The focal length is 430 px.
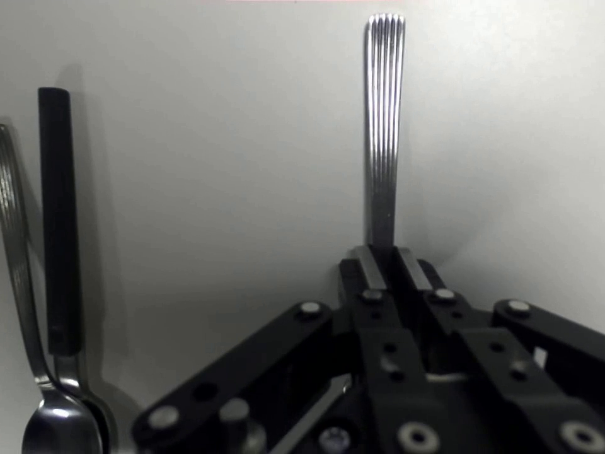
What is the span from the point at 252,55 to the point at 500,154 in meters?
0.10

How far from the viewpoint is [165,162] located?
176 mm

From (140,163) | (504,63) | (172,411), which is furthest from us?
(140,163)

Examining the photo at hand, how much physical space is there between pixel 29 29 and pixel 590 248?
23.5cm

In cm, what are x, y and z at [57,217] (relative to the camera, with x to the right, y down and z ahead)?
(-10.2, -0.4, 17.9)

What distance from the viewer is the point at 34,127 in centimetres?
18.2

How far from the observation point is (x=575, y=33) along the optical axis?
0.488 feet

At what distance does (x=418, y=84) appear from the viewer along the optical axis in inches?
6.23

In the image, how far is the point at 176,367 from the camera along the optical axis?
0.19m

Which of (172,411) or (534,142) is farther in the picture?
(534,142)

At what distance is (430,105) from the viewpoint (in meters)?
0.16

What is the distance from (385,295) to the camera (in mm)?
127

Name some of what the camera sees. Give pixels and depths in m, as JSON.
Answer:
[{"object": "spoon", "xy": [61, 428], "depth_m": 0.187}, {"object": "ribbed handle", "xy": [384, 114], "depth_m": 0.160}, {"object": "black-handled utensil", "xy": [57, 221], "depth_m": 0.179}]

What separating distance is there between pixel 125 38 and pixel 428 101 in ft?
0.40

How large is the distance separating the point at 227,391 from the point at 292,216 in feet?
0.31

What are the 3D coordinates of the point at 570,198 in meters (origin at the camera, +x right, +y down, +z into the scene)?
(0.097, -0.010, 0.158)

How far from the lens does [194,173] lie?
176mm
